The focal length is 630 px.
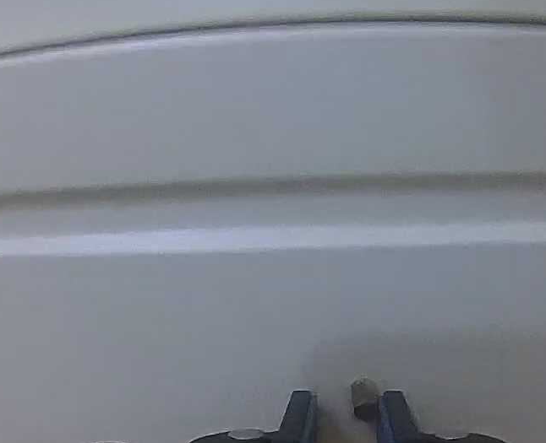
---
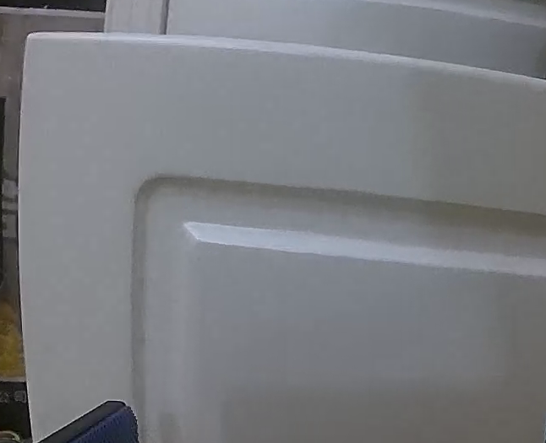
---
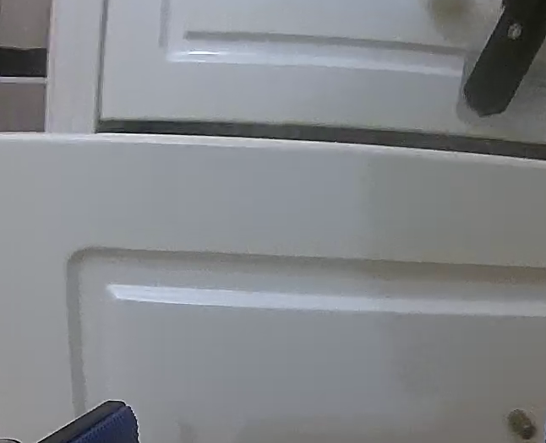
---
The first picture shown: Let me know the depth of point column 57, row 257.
Close to 0.18 metres.
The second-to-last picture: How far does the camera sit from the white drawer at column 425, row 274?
0.17 metres or so.
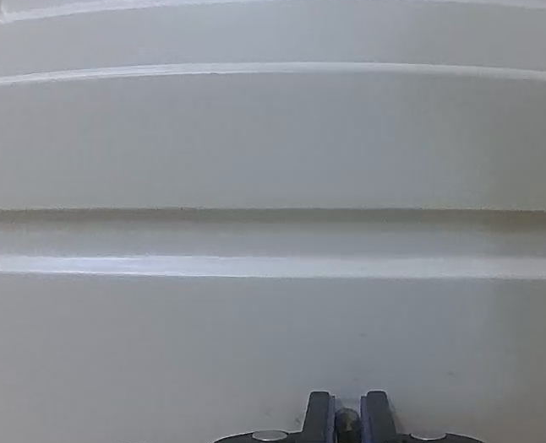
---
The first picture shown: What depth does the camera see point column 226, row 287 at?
About 0.17 metres.
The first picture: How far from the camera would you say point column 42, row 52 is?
Maybe 0.17 metres.
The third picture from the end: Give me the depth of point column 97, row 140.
That's 0.17 metres.
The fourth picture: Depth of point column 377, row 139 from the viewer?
Looks like 0.15 metres.
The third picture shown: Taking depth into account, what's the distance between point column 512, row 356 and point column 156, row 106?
That's roughly 0.25 metres.
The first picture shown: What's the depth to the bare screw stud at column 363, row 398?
I'd estimate 0.17 metres.
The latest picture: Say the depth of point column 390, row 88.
It's roughly 0.15 metres from the lens.
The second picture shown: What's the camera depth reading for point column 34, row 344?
It's 0.18 metres away.
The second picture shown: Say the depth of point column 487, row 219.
The depth is 0.17 metres.
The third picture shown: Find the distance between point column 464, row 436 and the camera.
Point column 464, row 436 sits about 0.22 metres away.
